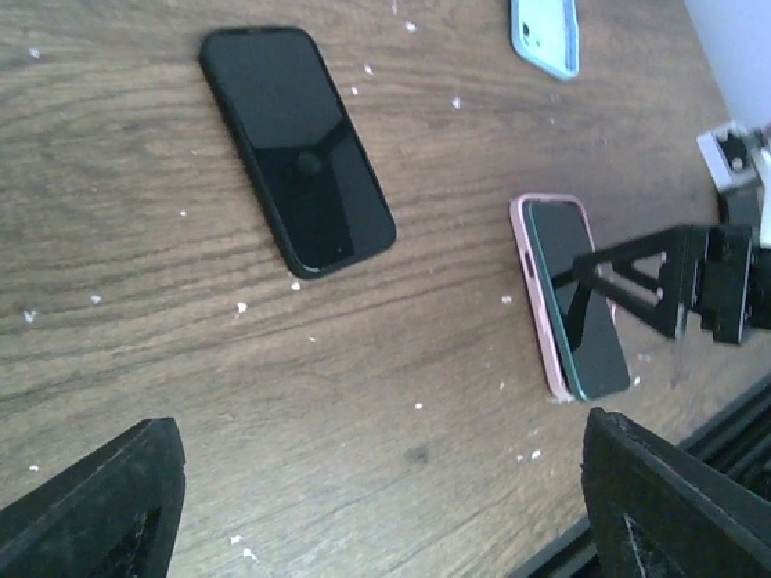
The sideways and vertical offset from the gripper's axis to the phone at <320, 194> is 0.035 m left and 0.031 m down.
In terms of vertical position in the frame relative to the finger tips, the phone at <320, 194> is further up.
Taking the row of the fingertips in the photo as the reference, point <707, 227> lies above it.
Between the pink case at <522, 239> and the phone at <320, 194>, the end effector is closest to the phone.
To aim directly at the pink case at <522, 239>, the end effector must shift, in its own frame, down.
